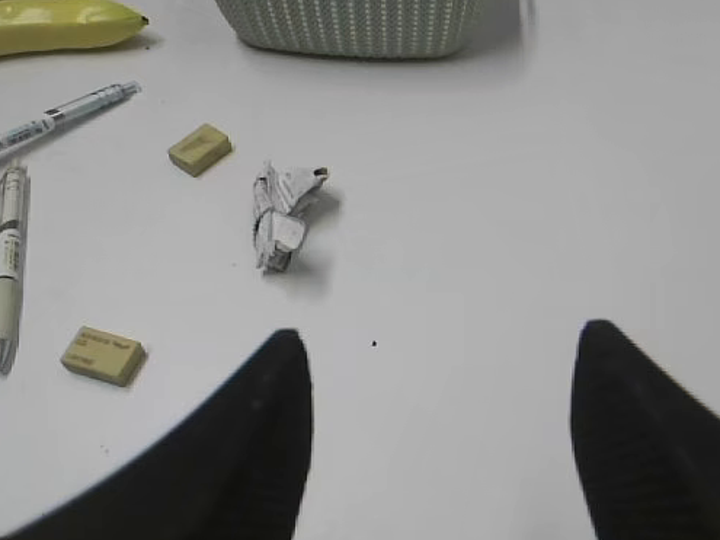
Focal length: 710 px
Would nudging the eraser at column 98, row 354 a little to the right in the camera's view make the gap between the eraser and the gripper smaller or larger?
Smaller.
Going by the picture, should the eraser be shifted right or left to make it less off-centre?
Right.
